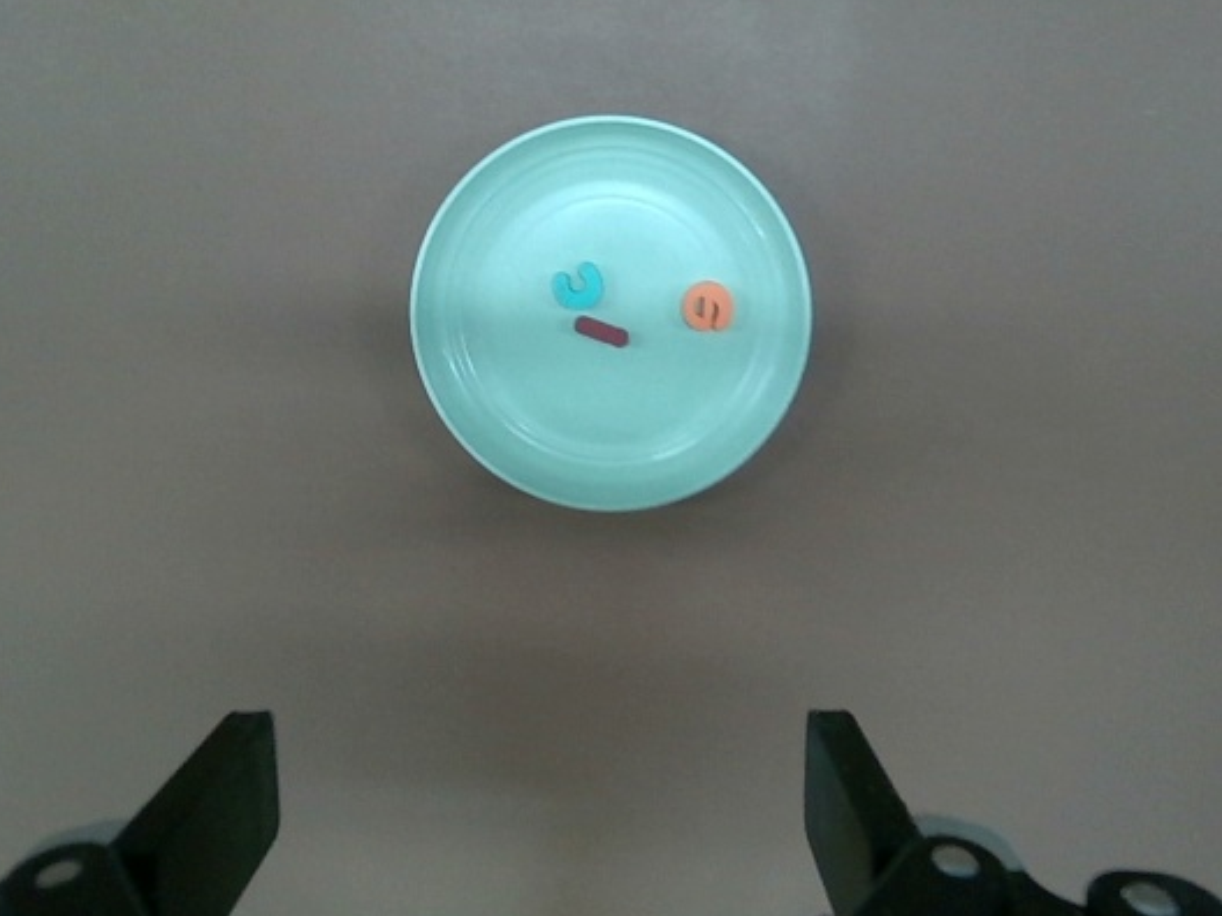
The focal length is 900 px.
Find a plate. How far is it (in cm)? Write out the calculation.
Pixel: (611, 304)
Edge pixels: (411, 313), (810, 313)
Apparent size = 810 - 411 = 399 px
True size ~ 19.7 cm
Distance = focal length * true size / apparent size = 900 * 19.7 / 399 = 44.4 cm
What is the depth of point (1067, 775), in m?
0.53
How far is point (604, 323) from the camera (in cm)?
46.5
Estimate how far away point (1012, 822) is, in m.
0.54
